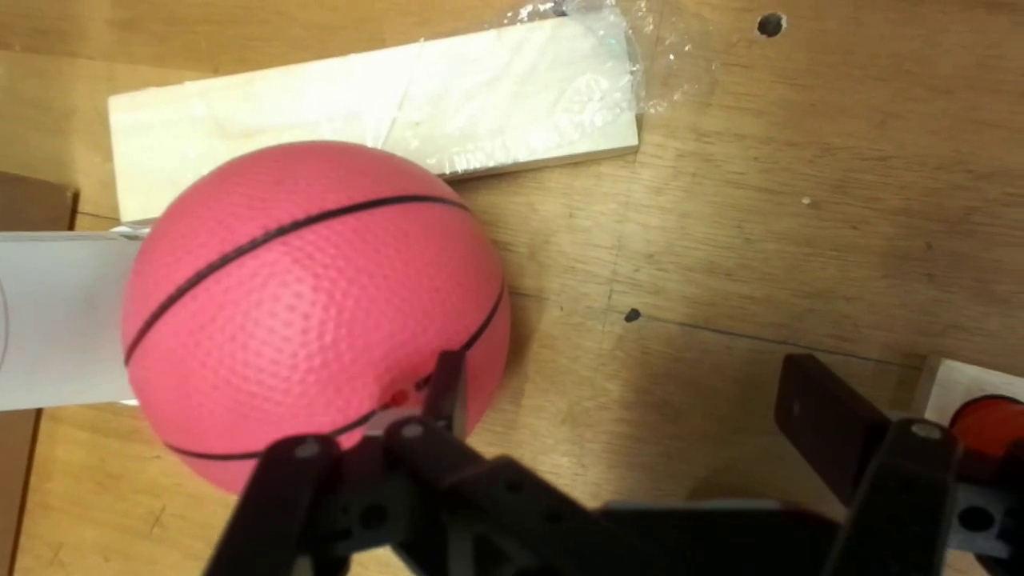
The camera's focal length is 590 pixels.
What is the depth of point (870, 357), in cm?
21.4
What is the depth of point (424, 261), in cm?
16.2
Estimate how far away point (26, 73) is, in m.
0.303
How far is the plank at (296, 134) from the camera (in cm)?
23.9
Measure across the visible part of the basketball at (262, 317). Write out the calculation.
Actual size ≈ 10.8 cm
Edges: (125, 356), (496, 252)
Size in the image = sqrt((496 - 125)^2 + (356 - 252)^2) = 385 px
